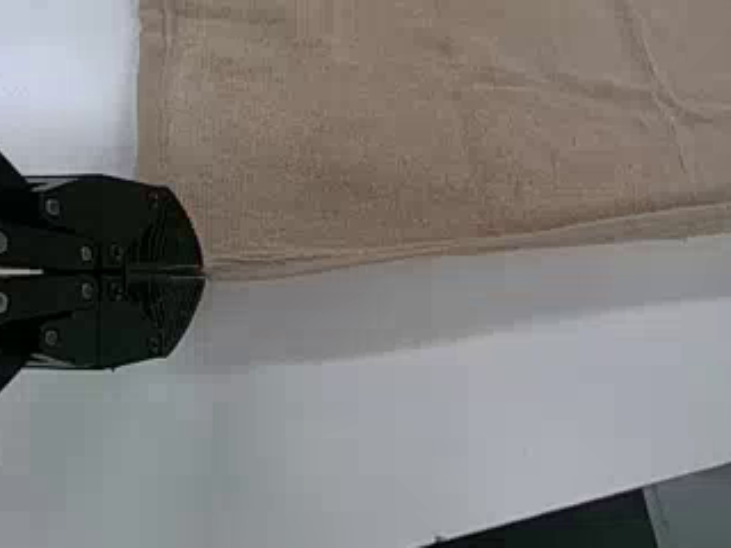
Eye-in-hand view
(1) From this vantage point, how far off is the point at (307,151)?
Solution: 306 millimeters.
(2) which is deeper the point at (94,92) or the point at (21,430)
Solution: The point at (94,92).
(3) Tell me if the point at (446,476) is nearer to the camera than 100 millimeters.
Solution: No.
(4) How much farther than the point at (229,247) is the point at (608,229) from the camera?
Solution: 89 millimeters.
